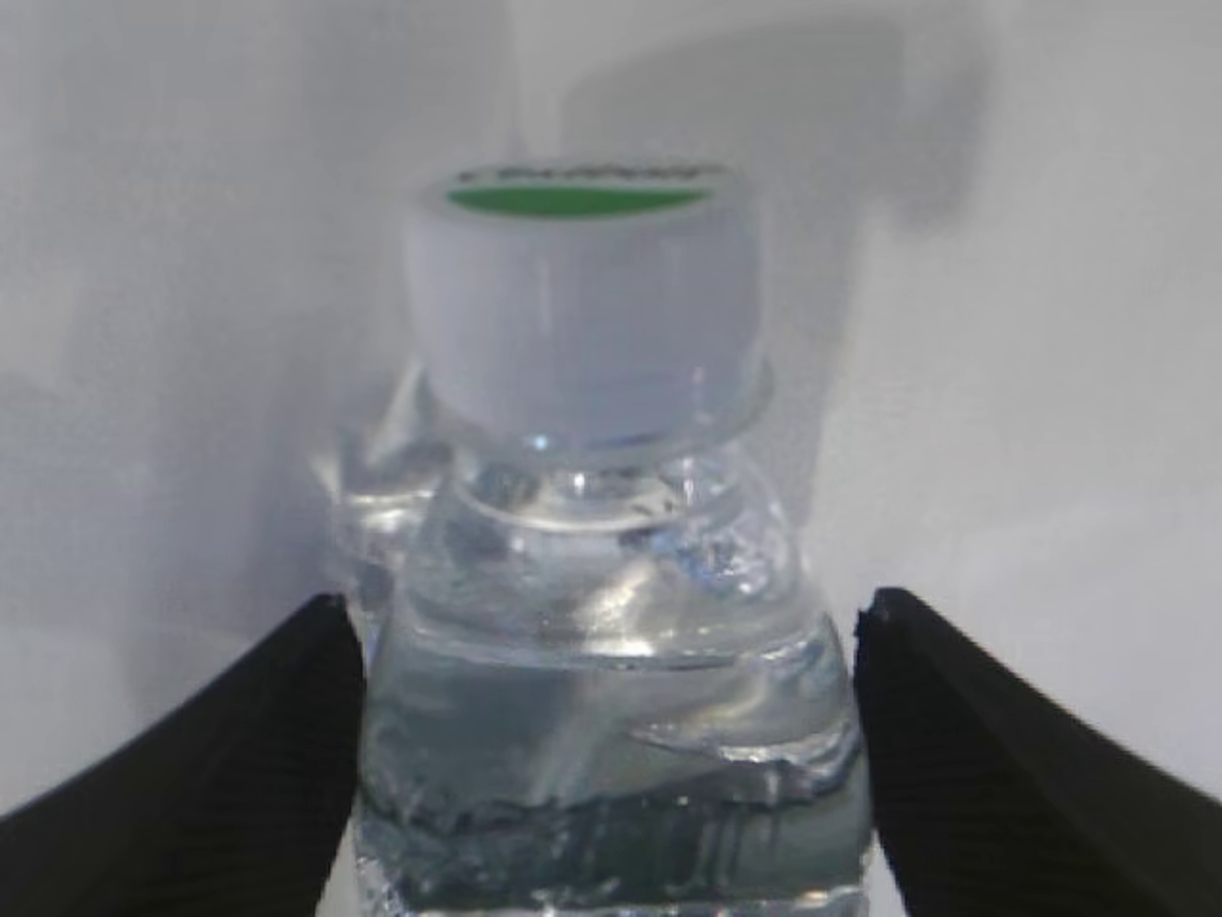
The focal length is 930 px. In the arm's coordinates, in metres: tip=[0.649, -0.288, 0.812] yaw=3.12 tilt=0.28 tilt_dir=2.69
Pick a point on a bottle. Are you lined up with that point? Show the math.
Bottle: pixel (592, 396)
Going straight down, the gripper lands at: (605, 620)
Offset right in the picture ≈ 0.001 m
Offset up in the picture ≈ 0.026 m
Picture right, in the arm's axes = (cos(yaw), sin(yaw)) = (cos(3.12), sin(3.12)) = (-1.000, 0.022)
Picture up, in the arm's axes = (-sin(yaw), cos(yaw)) = (-0.022, -1.000)
Move = offset right × picture right + offset up × picture up = 0.001 × (-1.000, 0.022) + 0.026 × (-0.022, -1.000) = (-0.002, -0.026) m
Target = tip + move = (0.649, -0.288) + (-0.002, -0.026) = (0.647, -0.314) m
Length of the move = √((-0.002)² + (-0.026)²) = 0.026 m
Lined up (within 0.02 m)? 0.026 ≥ 0.02, so no
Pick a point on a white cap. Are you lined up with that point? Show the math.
White cap: pixel (583, 291)
Going straight down, the gripper lands at: (605, 620)
Offset right in the picture ≈ 0.001 m
Offset up in the picture ≈ 0.039 m
Picture right, in the arm's axes = (cos(yaw), sin(yaw)) = (cos(3.12), sin(3.12)) = (-1.000, 0.022)
Picture up, in the arm's axes = (-sin(yaw), cos(yaw)) = (-0.022, -1.000)
Move = offset right × picture right + offset up × picture up = 0.001 × (-1.000, 0.022) + 0.039 × (-0.022, -1.000) = (-0.002, -0.039) m
Target = tip + move = (0.649, -0.288) + (-0.002, -0.039) = (0.647, -0.327) m
Length of the move = √((-0.002)² + (-0.039)²) = 0.039 m
Lined up (within 0.02 m)? 0.039 ≥ 0.02, so no
